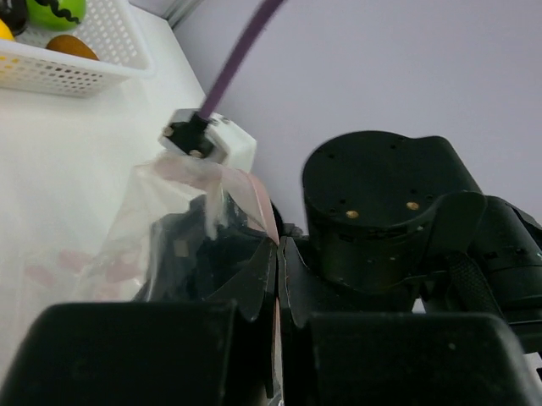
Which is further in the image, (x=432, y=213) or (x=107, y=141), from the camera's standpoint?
(x=107, y=141)

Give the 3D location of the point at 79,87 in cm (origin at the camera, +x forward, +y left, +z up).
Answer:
(41.7, 25.0, 14.8)

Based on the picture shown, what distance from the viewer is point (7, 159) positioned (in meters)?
0.34

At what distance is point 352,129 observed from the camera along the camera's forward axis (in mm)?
631

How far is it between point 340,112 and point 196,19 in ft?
1.36

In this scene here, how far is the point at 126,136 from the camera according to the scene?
1.608 ft

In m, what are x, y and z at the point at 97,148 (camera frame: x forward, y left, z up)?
(0.439, 0.237, 0.074)

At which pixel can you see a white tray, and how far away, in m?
(76,76), 0.383 m

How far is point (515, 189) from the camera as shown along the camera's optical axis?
1.721ft

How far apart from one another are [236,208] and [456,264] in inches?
4.10

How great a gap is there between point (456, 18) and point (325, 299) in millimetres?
620

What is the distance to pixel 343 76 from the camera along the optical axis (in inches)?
24.61

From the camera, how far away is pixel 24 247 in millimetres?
319

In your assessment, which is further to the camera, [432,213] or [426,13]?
[426,13]

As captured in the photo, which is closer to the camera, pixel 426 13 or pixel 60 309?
pixel 60 309

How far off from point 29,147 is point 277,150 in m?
0.44

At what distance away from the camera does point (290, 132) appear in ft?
2.26

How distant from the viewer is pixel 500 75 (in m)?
0.51
